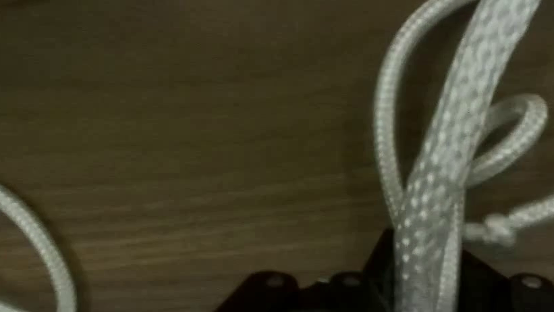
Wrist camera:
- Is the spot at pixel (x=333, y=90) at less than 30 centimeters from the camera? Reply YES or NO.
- YES
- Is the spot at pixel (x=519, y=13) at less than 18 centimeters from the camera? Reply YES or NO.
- YES
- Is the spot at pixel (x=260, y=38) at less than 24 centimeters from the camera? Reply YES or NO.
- YES
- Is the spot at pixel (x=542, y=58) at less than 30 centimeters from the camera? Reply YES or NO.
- YES
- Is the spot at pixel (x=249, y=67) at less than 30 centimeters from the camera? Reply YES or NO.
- YES
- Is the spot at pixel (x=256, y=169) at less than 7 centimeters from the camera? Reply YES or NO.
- NO
